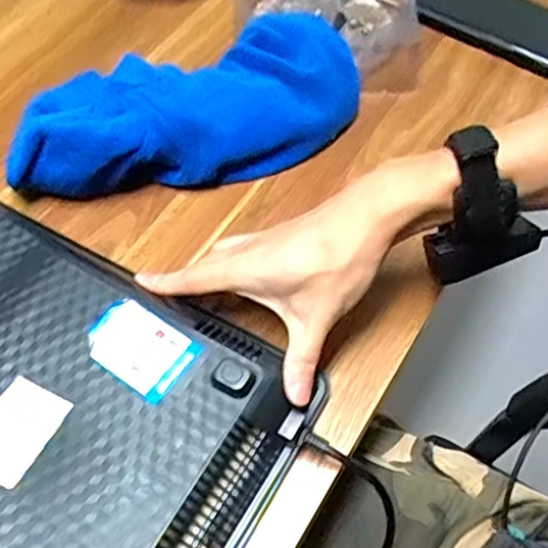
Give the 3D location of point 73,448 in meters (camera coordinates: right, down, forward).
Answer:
(-0.115, 0.101, 0.386)

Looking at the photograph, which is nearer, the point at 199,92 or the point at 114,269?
the point at 114,269

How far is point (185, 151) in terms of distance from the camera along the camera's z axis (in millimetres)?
531

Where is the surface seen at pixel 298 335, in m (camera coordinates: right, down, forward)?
(0.015, 0.038, 0.410)

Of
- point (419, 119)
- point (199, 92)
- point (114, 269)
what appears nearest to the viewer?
point (114, 269)

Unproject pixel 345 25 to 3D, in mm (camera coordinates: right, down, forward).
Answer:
(73, -253, 684)

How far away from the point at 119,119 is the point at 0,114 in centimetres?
17.0

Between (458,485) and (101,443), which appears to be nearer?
(101,443)

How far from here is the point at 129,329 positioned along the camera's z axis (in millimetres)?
422

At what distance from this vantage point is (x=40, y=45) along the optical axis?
65.6 centimetres

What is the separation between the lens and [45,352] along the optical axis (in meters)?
0.418

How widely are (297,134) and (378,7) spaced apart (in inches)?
9.28

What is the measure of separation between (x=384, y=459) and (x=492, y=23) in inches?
16.68

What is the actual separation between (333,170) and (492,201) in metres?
0.219

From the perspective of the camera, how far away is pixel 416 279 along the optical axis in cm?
49.0

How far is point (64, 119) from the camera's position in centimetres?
50.6

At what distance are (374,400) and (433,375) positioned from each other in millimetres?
449

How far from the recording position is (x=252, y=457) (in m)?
0.411

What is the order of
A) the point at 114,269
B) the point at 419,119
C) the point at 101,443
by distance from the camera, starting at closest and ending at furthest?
the point at 101,443 → the point at 114,269 → the point at 419,119

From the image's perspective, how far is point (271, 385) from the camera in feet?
1.346

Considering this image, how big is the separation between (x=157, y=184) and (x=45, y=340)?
181 millimetres

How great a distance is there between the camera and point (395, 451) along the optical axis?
0.614 metres

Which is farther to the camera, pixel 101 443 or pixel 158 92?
pixel 158 92
